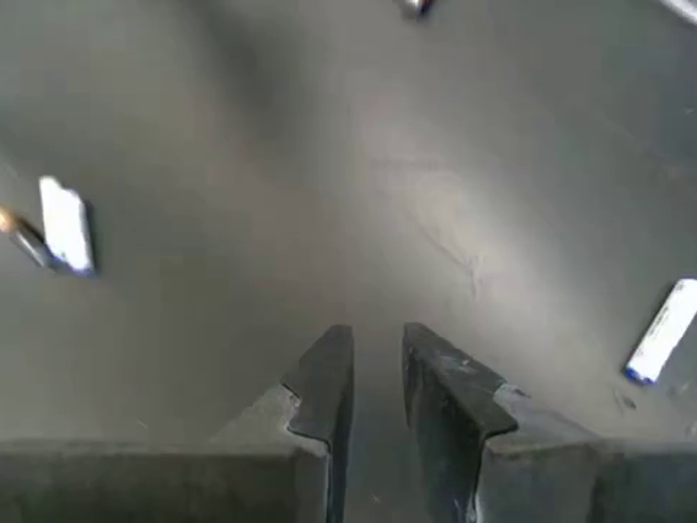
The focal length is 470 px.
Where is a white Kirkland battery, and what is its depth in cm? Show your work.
Location: (668, 326)
Opposite edges: (636, 380), (696, 280)
Apparent size = √((696 - 636)² + (380 - 280)²) = 117 px
Real size ≈ 4.6 cm
Depth = focal length × real size / apparent size = 470 × 4.6 / 117 = 18.5 cm
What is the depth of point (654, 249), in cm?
19.2
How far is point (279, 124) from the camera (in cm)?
24.5
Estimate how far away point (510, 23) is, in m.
0.233
